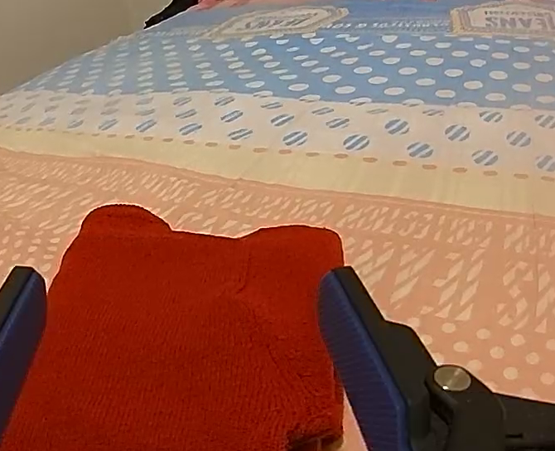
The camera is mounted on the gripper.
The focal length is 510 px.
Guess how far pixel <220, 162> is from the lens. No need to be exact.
0.58m.

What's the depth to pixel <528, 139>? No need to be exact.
0.53m.

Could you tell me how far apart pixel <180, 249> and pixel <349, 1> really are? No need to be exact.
1.17m.

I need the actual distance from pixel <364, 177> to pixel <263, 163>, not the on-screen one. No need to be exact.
0.12m.

